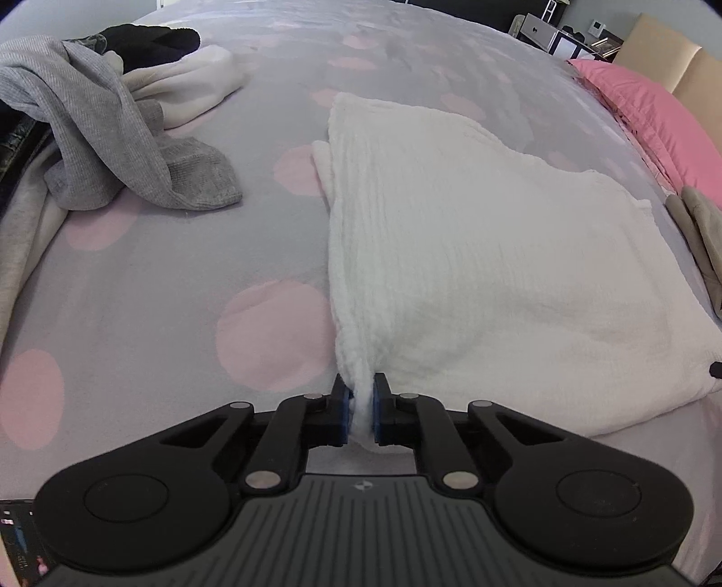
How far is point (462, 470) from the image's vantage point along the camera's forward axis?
0.063 m

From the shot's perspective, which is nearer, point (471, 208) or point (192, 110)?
point (471, 208)

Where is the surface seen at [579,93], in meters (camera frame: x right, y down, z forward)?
(0.666, -0.644, 0.726)

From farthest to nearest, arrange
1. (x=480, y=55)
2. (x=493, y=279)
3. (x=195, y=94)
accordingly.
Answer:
(x=480, y=55), (x=195, y=94), (x=493, y=279)

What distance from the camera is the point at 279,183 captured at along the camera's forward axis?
0.820ft

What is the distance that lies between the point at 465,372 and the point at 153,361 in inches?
7.07

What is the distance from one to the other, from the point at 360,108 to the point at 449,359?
0.246m

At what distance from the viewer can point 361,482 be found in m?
0.061

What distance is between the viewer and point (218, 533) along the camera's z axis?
4.5 cm

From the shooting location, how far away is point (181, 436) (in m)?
0.075

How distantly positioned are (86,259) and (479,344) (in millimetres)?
275

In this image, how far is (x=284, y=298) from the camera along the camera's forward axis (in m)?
0.202

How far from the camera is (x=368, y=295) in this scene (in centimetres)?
18.6

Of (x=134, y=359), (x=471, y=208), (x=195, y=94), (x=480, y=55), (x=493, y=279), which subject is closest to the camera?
(x=134, y=359)

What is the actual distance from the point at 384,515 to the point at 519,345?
174 mm

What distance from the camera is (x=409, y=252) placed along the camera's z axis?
0.208 m

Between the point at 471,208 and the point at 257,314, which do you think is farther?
the point at 471,208

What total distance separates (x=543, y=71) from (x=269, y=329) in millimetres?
1094

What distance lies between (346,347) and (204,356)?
8.5 cm

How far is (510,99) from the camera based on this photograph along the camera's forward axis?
1.584ft

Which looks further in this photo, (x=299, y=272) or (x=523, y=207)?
(x=523, y=207)

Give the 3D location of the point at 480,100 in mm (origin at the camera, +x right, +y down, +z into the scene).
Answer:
(185, -318, 439)

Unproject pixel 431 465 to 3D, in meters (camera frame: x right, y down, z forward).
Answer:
(0.015, 0.035, 0.066)
